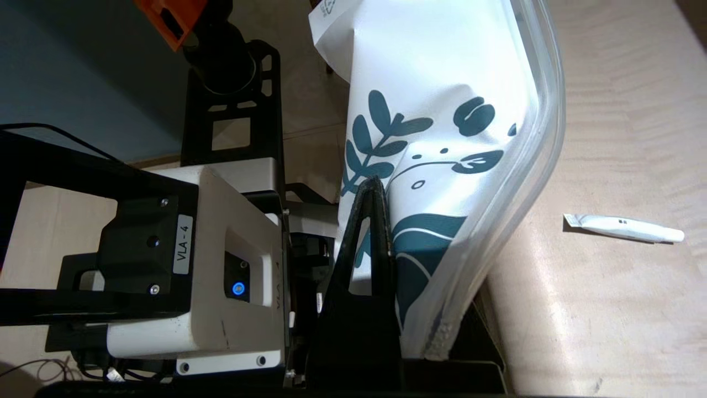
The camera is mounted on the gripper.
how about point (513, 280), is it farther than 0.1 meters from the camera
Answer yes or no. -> Yes
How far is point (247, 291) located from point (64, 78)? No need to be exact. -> 0.74 meters
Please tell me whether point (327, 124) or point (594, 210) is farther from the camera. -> Point (327, 124)
